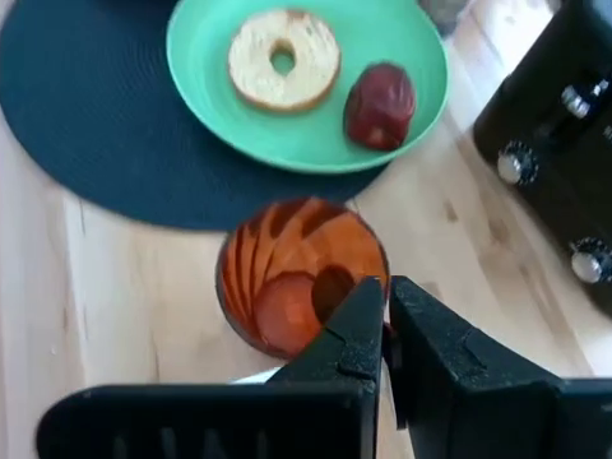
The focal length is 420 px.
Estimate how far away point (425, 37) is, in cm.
41.5
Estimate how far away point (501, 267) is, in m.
0.37
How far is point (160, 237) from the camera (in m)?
0.32
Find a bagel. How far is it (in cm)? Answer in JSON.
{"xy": [281, 31], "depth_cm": 38.1}
